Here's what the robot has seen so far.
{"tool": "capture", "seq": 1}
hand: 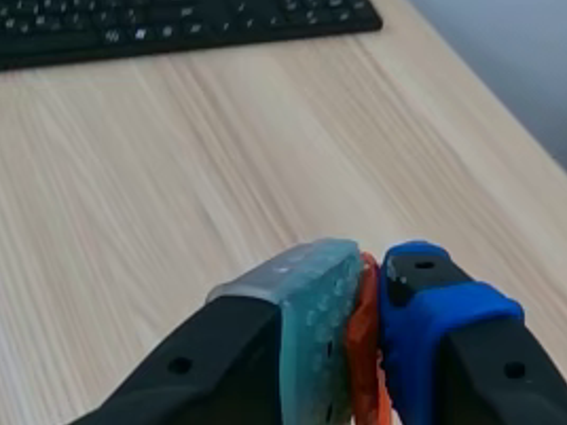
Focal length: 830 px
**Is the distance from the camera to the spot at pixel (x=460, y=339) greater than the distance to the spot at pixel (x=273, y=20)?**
no

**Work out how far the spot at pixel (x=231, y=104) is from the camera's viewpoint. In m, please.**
0.603

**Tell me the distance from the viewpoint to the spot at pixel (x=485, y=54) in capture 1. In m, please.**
0.838

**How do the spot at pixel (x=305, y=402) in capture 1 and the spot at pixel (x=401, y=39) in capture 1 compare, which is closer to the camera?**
spot at pixel (x=305, y=402) in capture 1

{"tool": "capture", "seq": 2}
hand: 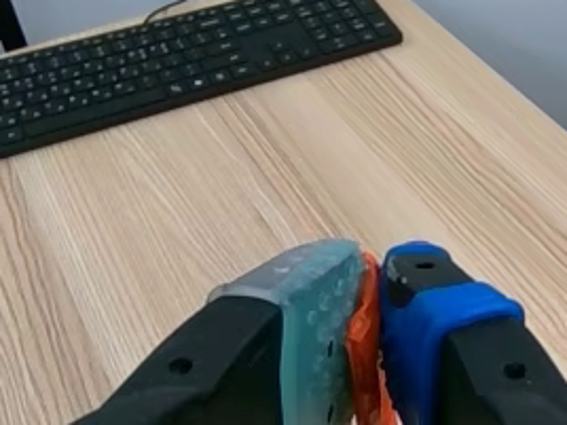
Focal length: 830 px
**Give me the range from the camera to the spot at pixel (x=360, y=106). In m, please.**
0.718

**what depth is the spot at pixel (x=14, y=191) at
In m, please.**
0.683

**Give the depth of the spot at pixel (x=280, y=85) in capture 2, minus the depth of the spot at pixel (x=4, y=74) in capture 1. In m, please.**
0.155

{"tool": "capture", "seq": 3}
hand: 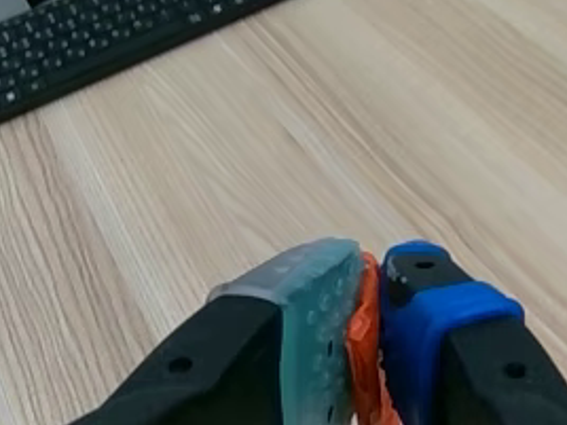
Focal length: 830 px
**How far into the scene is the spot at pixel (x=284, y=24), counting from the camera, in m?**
0.689

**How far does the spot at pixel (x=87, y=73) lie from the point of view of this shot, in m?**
0.694

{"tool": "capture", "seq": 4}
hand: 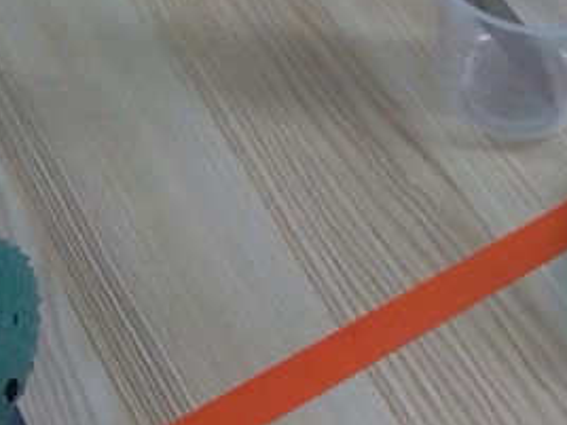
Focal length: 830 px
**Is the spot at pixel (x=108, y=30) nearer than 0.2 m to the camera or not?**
no

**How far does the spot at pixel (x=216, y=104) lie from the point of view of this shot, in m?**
0.409

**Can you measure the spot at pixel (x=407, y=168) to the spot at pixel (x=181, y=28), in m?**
0.137

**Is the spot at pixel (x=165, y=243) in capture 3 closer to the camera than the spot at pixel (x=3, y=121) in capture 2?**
yes

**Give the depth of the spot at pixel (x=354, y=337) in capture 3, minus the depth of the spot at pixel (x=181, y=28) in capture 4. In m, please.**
-0.313

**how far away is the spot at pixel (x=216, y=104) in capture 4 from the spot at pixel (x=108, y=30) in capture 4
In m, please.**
0.071

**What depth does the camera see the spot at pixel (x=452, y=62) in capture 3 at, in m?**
0.602

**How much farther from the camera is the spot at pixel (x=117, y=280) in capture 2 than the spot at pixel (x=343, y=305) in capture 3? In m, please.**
0.483

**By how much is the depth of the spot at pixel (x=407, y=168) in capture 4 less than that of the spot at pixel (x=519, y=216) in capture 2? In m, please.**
0.221

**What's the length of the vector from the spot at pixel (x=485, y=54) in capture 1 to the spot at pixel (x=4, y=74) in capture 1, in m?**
0.461

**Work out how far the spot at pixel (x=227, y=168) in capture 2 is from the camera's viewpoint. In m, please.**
0.678

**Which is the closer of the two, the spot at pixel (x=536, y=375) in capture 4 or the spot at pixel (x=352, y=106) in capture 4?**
spot at pixel (x=536, y=375) in capture 4

